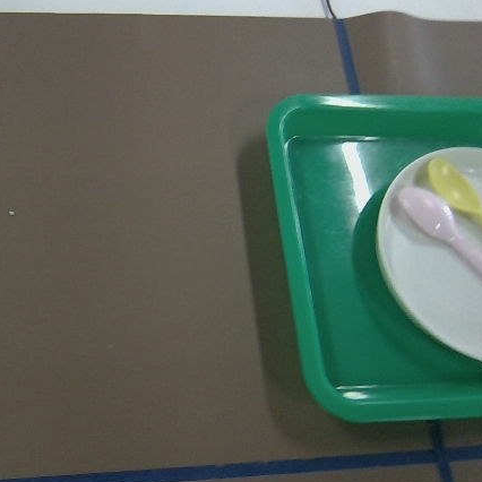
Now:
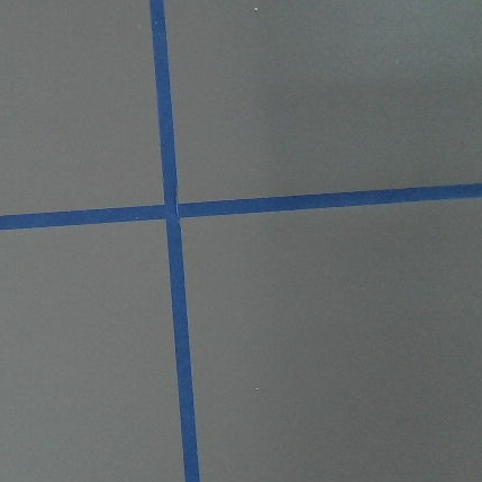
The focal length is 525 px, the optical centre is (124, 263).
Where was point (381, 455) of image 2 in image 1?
out of view
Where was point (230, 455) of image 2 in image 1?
out of view
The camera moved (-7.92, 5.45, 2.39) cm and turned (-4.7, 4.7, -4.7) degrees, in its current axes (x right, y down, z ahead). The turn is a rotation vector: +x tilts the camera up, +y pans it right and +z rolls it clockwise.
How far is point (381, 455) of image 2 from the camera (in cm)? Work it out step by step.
Match in image 1: out of view, so can't triangulate
Depth: about 38.0 cm
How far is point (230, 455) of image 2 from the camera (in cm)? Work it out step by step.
Match in image 1: out of view, so can't triangulate
Depth: about 38.2 cm
